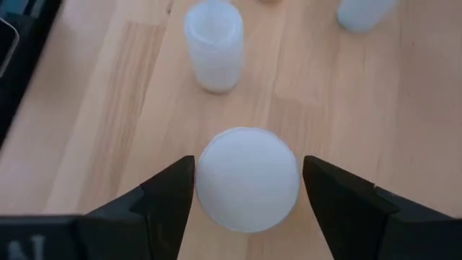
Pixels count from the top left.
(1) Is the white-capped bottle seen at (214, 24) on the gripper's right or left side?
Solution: left
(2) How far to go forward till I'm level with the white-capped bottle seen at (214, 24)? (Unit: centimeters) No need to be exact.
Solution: 3 centimeters
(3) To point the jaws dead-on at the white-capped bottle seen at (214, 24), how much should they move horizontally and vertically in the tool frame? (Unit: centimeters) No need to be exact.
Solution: left 2 centimeters; up 6 centimeters
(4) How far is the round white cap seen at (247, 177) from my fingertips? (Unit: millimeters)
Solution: 14 millimeters
